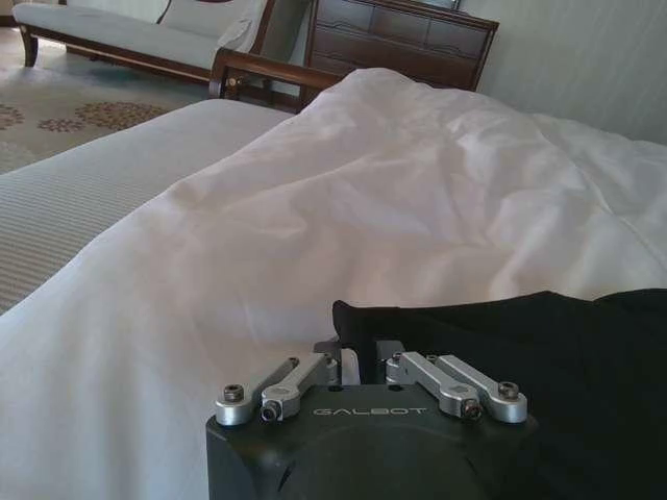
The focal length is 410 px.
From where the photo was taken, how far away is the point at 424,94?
110.7 cm

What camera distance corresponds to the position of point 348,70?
2671mm

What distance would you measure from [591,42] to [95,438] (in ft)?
11.525

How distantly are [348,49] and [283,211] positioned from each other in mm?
2625

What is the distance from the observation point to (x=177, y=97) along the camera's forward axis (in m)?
2.827

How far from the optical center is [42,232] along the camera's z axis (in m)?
0.562

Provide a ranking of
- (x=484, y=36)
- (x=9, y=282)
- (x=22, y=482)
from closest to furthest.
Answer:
(x=22, y=482) → (x=9, y=282) → (x=484, y=36)

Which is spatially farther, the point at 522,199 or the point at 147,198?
the point at 147,198

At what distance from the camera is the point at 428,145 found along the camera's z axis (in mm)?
654

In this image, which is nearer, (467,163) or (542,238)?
(542,238)

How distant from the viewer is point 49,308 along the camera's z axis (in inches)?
7.07

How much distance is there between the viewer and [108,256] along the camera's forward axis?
0.220 m

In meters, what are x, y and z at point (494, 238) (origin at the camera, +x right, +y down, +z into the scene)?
(0.170, -0.019, 0.438)

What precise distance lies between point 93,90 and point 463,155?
9.133 ft

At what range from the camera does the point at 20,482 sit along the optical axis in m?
0.126

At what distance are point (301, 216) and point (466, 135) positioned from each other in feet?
1.831

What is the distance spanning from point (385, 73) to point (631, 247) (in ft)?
3.184

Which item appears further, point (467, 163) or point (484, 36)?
point (484, 36)

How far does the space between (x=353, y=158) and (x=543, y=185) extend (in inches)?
11.14

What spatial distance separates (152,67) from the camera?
2681 mm

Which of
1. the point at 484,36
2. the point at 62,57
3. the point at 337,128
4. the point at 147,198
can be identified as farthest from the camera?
the point at 62,57

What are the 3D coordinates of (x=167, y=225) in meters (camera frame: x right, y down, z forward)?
(-0.106, -0.019, 0.259)

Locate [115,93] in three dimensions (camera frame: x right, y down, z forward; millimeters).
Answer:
(-1438, -1065, 2662)
